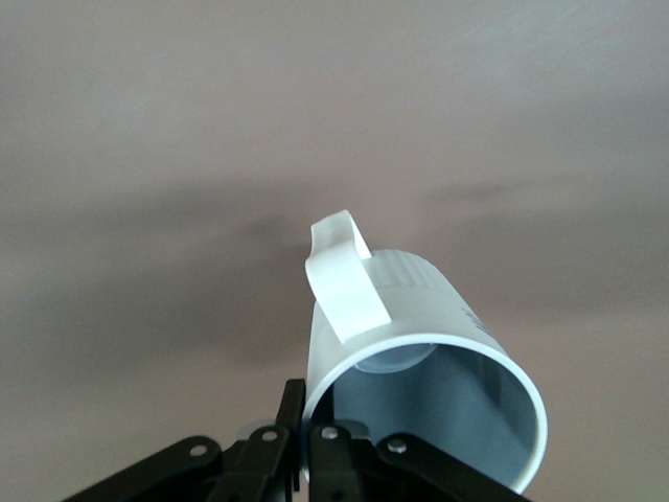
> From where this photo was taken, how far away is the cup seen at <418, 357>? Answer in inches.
8.6 inches.
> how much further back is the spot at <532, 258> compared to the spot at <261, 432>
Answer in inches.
7.2 inches.
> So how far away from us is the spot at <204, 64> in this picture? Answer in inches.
10.7 inches.
